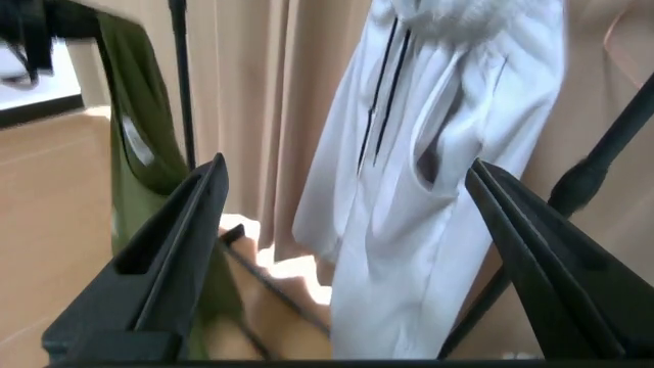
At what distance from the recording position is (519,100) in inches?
8.88

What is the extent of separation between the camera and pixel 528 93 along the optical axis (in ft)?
0.724

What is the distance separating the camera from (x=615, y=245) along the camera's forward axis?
52.7 cm

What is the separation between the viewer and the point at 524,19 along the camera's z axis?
0.221 meters

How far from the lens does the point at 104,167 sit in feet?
4.352

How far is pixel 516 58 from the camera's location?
0.760 ft

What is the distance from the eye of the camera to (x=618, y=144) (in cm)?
30.8

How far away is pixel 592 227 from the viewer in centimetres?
53.2

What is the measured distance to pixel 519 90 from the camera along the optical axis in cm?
22.7
